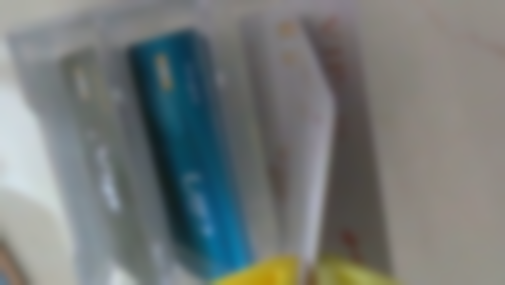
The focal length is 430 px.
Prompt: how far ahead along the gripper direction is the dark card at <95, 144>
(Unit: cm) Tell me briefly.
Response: Roughly 6.2 cm.

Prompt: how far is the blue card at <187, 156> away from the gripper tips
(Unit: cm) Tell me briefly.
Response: The fingertips are 5.5 cm from the blue card at <187, 156>.

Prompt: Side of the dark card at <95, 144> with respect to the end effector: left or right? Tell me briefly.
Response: I'm going with left.

